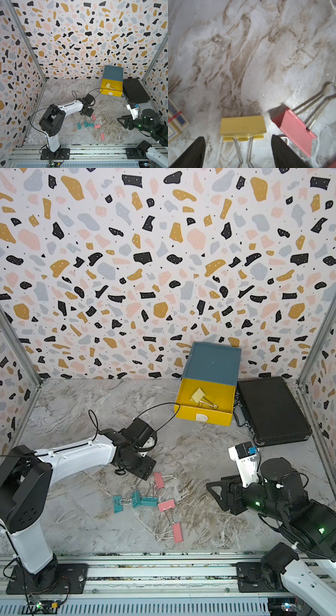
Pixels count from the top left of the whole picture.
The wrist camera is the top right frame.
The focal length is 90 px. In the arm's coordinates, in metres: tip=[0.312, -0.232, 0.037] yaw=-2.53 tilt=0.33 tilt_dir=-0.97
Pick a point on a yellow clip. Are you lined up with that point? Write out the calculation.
Yellow clip: pixel (242, 125)
Spot straight below the gripper: (238, 136)
Offset right in the picture ≈ 0.005 m
Offset up in the picture ≈ 0.010 m
Picture right, in the arm's axes = (cos(yaw), sin(yaw)) = (cos(-2.53), sin(-2.53)) = (-0.819, -0.574)
Picture up, in the arm's axes = (-sin(yaw), cos(yaw)) = (0.574, -0.819)
Move = offset right × picture right + offset up × picture up = 0.005 × (-0.819, -0.574) + 0.010 × (0.574, -0.819) = (0.002, -0.011) m
New position = tip + move = (0.312, -0.232) + (0.002, -0.011) = (0.314, -0.243) m
Distance to move = √(0.002² + (-0.011)²) = 0.011 m
Lined up (within 0.02 m)? 0.011 < 0.02, so yes
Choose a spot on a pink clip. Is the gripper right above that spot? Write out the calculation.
Pink clip: pixel (294, 126)
Spot straight below the gripper: (238, 136)
Offset right in the picture ≈ 0.063 m
Offset up in the picture ≈ 0.008 m
Picture right, in the arm's axes = (cos(yaw), sin(yaw)) = (cos(-2.53), sin(-2.53)) = (-0.819, -0.574)
Picture up, in the arm's axes = (-sin(yaw), cos(yaw)) = (0.574, -0.819)
Move = offset right × picture right + offset up × picture up = 0.063 × (-0.819, -0.574) + 0.008 × (0.574, -0.819) = (-0.047, -0.043) m
New position = tip + move = (0.312, -0.232) + (-0.047, -0.043) = (0.265, -0.275) m
Distance to move = √((-0.047)² + (-0.043)²) = 0.064 m
Lined up (within 0.02 m)? 0.064 ≥ 0.02, so no
